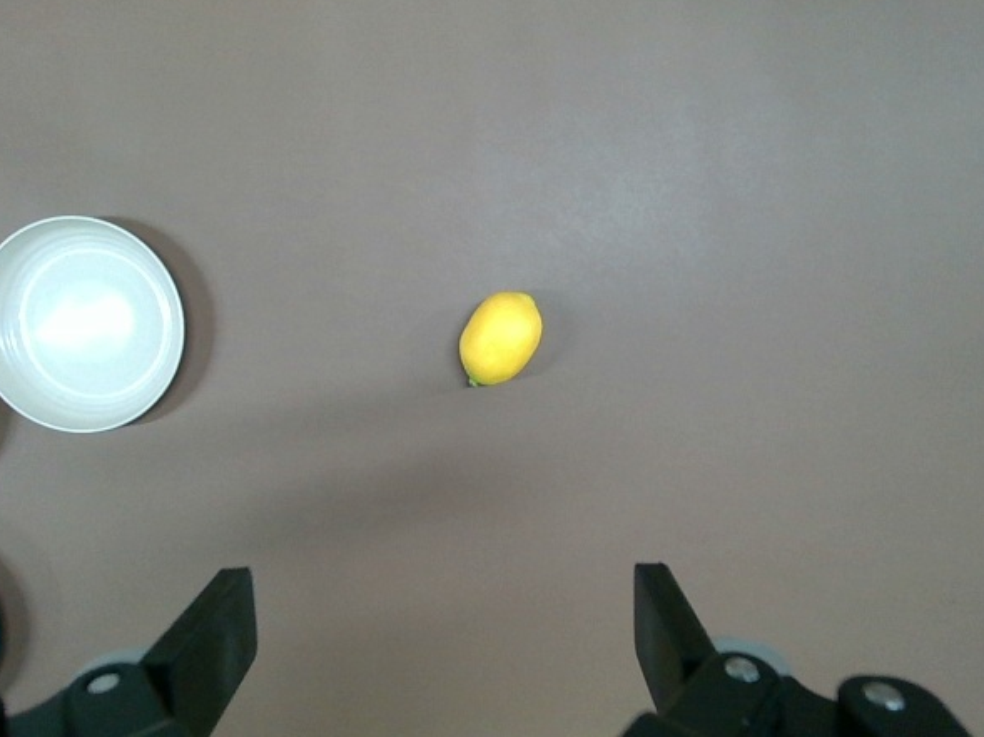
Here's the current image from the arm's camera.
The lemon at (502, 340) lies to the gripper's right.
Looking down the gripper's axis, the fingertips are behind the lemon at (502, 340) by 38.2 cm.
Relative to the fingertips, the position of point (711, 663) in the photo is lower.
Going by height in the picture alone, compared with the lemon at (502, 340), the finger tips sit lower.
